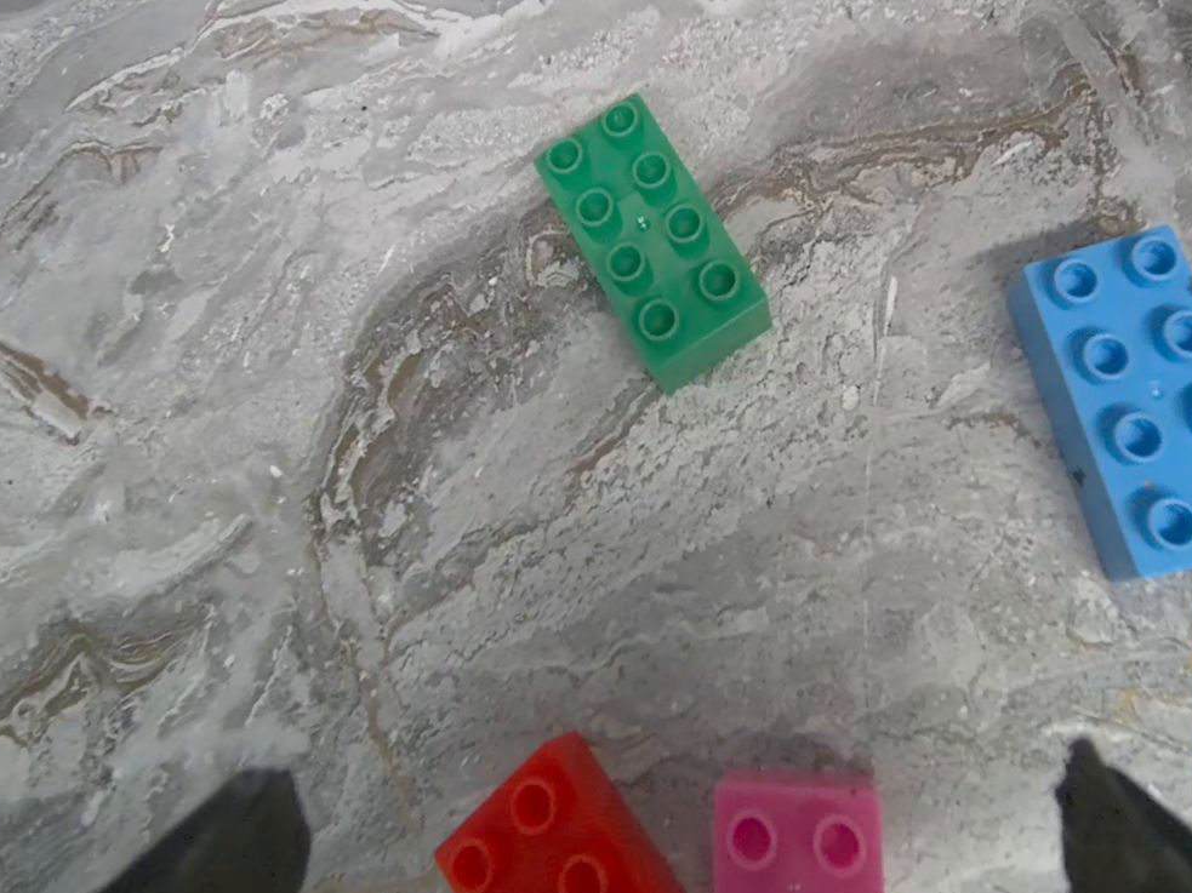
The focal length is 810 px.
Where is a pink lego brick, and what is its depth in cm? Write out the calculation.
Position in the image: (799, 829)
Edges: (713, 886), (883, 886)
Size in pixels = 883 - 713 = 170 px
Actual size ≈ 3.1 cm
Distance = focal length * actual size / size in pixels = 810 * 3.1 / 170 = 14.8 cm
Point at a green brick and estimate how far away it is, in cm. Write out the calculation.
Position in the image: (678, 279)
Edges: (579, 129), (723, 356)
Size in pixels = sqrt((723 - 579)^2 + (356 - 129)^2) = 269 px
Actual size ≈ 6.7 cm
Distance = focal length * actual size / size in pixels = 810 * 6.7 / 269 = 20.2 cm
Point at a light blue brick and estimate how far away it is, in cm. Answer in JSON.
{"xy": [1179, 480], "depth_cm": 16.0}
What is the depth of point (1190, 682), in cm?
16.6
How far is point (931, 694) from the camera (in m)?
0.174
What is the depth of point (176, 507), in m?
0.218
